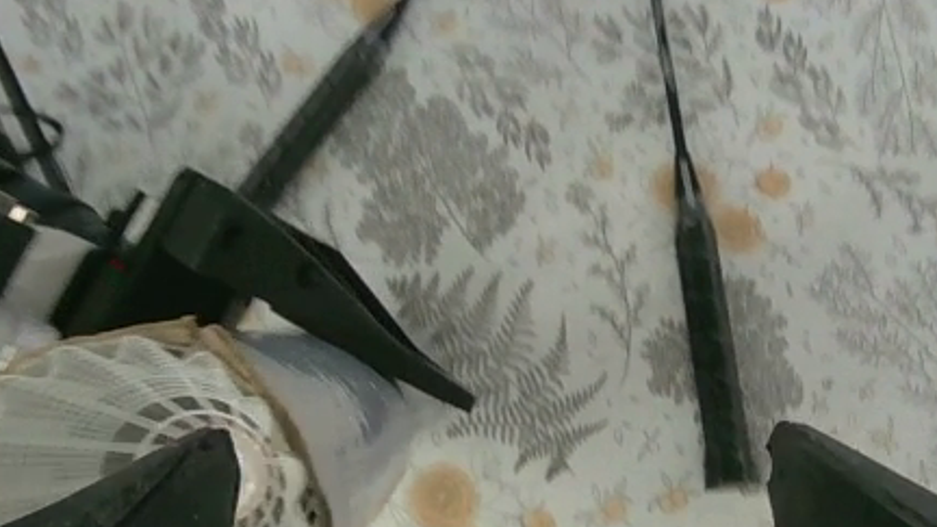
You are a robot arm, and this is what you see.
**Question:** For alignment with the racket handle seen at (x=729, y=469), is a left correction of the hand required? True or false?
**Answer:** false

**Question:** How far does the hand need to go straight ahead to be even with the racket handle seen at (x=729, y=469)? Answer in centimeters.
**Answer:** 19 cm

